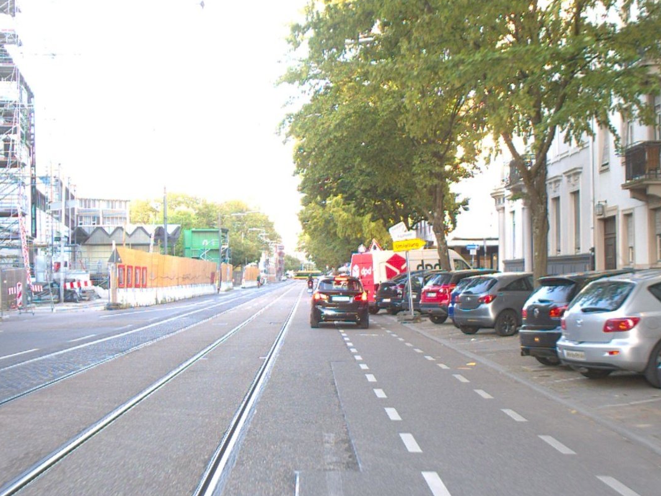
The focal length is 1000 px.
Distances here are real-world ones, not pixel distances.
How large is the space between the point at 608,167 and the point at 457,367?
18.2 m

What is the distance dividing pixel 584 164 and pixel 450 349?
1657 cm

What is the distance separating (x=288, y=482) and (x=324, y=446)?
63.6 inches

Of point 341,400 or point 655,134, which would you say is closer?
point 341,400

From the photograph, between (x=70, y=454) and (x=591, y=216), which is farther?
(x=591, y=216)

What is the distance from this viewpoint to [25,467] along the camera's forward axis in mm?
8106

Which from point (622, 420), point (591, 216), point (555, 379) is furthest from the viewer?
point (591, 216)

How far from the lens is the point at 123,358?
19.3m

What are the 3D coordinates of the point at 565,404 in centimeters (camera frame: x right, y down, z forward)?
(288, 182, 1231)

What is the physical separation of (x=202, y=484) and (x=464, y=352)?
1347 centimetres

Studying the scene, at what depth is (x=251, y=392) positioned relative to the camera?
13407 millimetres

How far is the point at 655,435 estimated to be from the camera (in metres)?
9.53

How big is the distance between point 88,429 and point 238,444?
1924mm

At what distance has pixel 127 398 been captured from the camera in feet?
41.9

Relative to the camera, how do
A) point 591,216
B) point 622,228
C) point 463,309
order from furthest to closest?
point 591,216 > point 622,228 > point 463,309

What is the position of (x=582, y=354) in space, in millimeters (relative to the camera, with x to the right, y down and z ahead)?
(3349, 1356, 13413)

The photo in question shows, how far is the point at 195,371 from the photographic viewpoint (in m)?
16.6

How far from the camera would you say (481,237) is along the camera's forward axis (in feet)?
221

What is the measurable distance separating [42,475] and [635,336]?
26.0 feet

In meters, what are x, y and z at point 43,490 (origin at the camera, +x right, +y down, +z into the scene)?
(-2.09, 1.68, 7.17)

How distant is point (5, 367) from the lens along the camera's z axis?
17.4 m

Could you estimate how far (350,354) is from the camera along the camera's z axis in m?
20.1

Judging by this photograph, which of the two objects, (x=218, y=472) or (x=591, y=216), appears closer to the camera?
(x=218, y=472)
